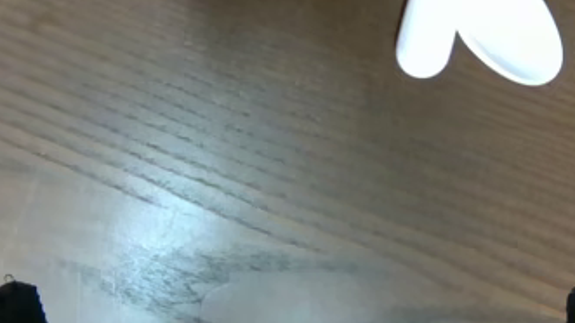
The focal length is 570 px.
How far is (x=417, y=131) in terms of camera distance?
0.232 meters

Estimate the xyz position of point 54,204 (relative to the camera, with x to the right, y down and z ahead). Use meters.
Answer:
(-0.095, 0.017, 0.233)

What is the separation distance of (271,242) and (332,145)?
0.160 feet

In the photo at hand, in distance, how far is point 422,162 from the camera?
0.236 meters

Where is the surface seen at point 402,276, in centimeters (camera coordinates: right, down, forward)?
(5.0, 5.0, 24.9)

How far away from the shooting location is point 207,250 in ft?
0.792

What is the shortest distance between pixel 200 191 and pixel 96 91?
5.8 centimetres

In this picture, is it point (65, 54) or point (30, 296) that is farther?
point (65, 54)

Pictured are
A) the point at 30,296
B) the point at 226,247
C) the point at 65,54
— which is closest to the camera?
the point at 30,296

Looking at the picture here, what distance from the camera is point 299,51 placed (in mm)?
221

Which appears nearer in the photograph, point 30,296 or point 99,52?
point 30,296

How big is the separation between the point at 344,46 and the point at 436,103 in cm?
4.5

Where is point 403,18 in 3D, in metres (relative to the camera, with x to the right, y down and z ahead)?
(0.046, -0.057, 0.219)

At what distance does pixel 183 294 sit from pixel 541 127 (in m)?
0.167

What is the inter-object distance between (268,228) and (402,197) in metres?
0.058

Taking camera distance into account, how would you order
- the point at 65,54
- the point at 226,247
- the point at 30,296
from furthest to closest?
the point at 226,247 → the point at 65,54 → the point at 30,296

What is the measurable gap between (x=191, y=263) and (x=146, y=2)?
0.108 m

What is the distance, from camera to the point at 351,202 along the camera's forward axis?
239mm

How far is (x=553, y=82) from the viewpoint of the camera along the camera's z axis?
0.754 feet

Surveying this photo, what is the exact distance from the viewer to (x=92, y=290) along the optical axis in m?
0.244

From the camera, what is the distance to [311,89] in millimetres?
225

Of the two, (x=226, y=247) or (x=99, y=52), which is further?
(x=226, y=247)

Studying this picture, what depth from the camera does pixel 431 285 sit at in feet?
0.822
